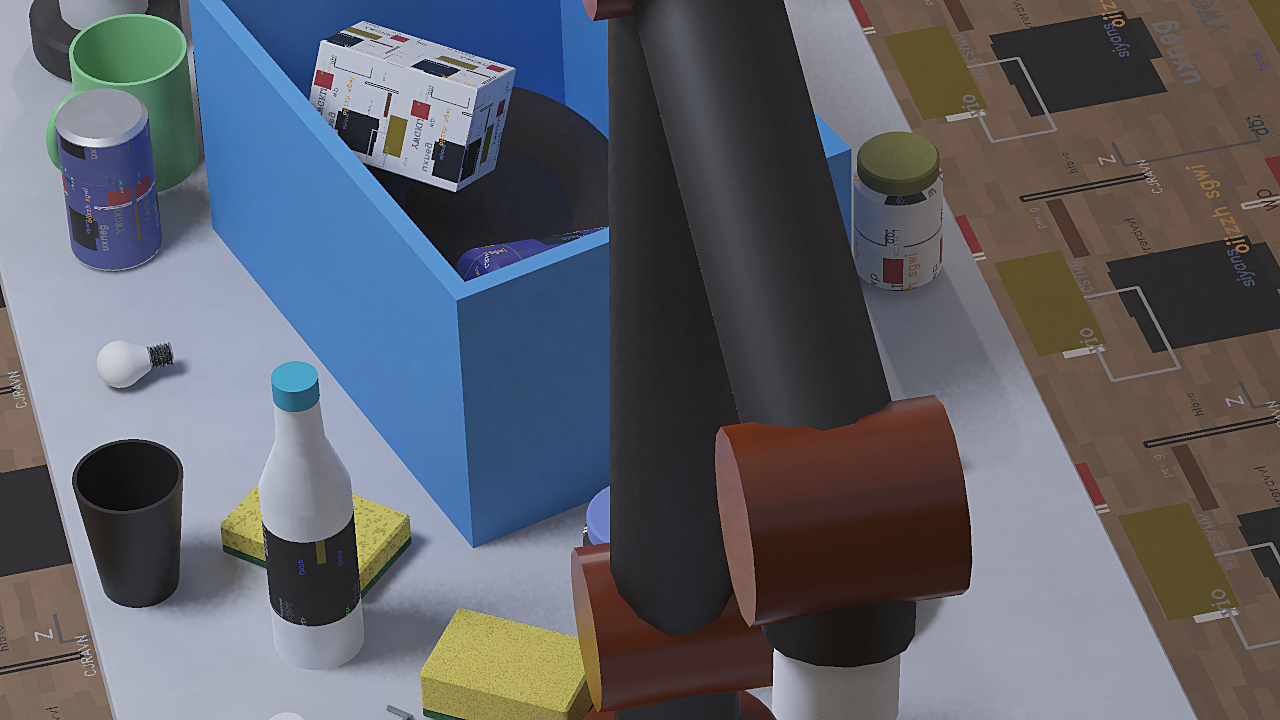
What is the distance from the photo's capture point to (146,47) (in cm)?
382.2

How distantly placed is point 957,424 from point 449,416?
0.37 metres

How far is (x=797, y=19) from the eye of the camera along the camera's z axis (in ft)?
12.95

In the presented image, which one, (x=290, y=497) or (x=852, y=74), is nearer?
(x=290, y=497)

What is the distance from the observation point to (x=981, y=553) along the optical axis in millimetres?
3494

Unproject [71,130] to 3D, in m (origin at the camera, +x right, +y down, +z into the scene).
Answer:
(-0.402, -0.162, 3.672)

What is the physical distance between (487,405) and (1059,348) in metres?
1.60

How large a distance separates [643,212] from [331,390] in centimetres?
77.5

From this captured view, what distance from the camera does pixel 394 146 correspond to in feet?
11.84

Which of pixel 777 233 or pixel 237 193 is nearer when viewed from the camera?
pixel 777 233

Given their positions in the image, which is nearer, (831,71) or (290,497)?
(290,497)

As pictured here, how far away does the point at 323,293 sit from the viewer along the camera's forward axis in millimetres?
3604

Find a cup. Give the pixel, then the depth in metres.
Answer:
(132, 518), 3.410 metres

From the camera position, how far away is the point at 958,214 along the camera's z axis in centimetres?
511.2

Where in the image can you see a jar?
(898, 211)

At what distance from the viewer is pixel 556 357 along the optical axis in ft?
11.30

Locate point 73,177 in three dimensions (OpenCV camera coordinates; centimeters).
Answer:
(-40.3, -13.0, 369.2)

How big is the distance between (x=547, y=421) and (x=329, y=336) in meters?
0.22

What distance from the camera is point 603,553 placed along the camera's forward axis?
321.4cm
